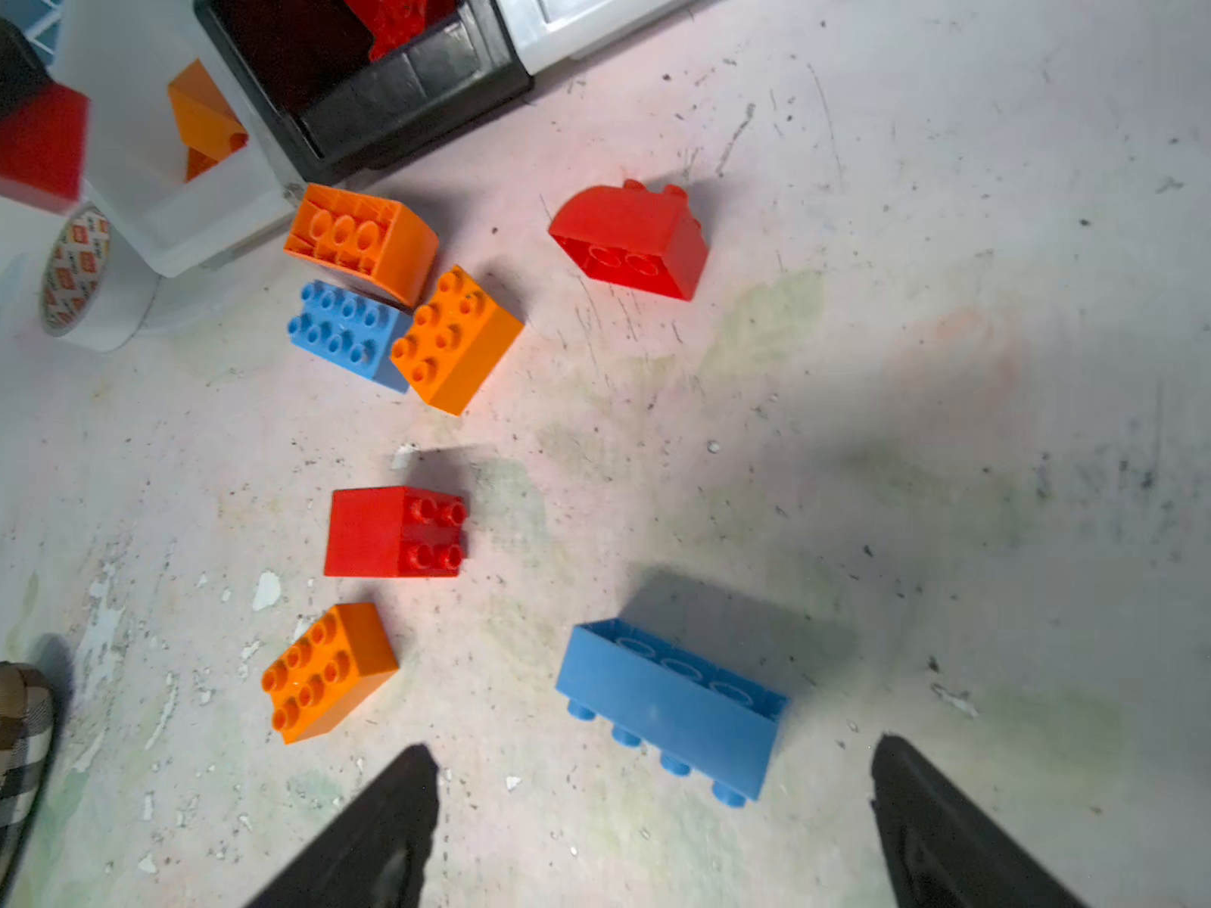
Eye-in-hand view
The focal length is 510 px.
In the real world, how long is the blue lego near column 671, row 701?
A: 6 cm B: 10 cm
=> A
